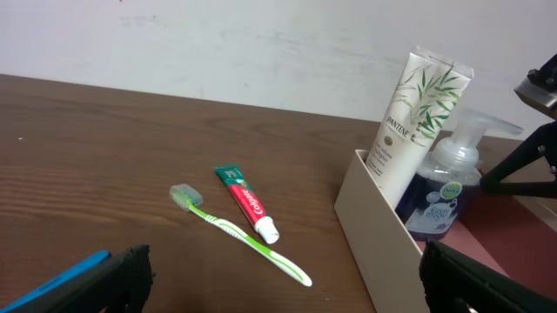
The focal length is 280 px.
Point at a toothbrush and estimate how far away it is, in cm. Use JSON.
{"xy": [186, 196], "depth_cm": 32.6}
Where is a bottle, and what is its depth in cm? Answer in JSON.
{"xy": [444, 187], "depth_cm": 30.1}
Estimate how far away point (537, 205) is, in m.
0.300
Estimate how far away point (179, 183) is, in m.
0.362
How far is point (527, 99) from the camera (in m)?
0.281
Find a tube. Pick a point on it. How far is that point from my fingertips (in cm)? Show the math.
Where the fingertips would meet: at (277, 257), depth ≈ 9.5 cm
Tube: at (436, 77), depth ≈ 23.8 cm
Ahead = object depth − fingertip depth = 23.8 − 9.5 = 14.3 cm
Right of the fingertips ≈ 13.3 cm
Down from the fingertips ≈ -10.1 cm
Total distance = √(ahead² + right² + down²) = √(14.3² + 13.3² + (-10.1)²) = 22.0 cm
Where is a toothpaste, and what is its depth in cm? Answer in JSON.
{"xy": [229, 173], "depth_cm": 37.7}
